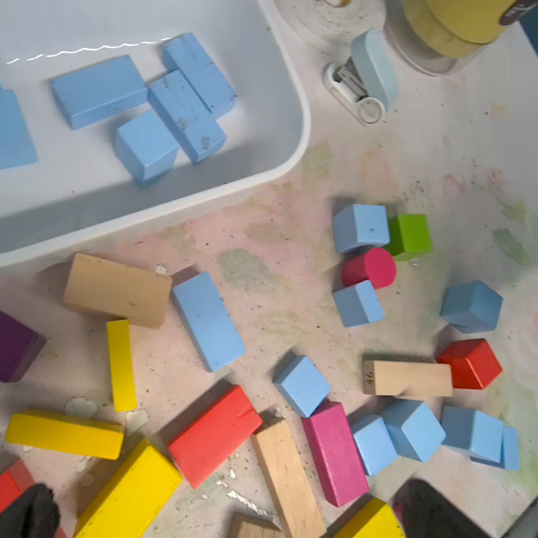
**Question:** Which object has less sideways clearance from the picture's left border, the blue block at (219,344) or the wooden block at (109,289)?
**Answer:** The wooden block

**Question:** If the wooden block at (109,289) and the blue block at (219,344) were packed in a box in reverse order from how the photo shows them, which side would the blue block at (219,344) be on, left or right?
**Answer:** Left

